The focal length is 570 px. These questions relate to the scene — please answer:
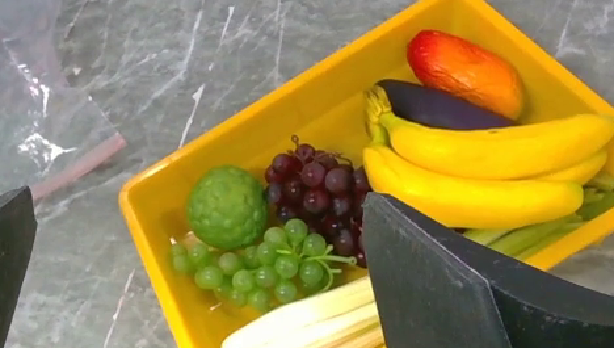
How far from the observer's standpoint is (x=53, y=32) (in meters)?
0.708

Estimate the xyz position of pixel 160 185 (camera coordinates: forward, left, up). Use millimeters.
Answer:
(517, 137, -11)

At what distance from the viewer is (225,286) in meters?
0.475

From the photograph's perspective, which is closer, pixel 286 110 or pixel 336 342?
pixel 336 342

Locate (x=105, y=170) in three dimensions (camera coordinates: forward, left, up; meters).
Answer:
(0.598, 0.220, 0.004)

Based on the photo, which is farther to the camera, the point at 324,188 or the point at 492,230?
the point at 324,188

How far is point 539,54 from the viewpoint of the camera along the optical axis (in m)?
0.484

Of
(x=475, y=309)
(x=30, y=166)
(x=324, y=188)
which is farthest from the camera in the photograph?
(x=30, y=166)

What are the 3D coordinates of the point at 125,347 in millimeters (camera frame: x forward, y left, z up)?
(509, 165, -157)

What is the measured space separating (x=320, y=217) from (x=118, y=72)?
1.082 ft

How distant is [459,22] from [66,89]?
449mm

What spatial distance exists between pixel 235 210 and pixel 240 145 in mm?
83

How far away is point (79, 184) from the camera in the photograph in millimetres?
595

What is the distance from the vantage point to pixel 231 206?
1.561ft

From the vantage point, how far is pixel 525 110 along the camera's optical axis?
0.522m

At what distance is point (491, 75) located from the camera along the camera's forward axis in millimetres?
504

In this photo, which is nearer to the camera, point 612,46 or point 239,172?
point 239,172

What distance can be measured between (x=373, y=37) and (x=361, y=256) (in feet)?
0.652

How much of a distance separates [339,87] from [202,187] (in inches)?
6.48

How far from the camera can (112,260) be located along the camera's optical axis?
1.796 feet

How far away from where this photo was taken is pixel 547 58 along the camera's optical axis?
1.577 ft

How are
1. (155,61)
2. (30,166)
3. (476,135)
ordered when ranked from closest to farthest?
1. (476,135)
2. (30,166)
3. (155,61)

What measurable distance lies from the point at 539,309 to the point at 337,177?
38.9 cm
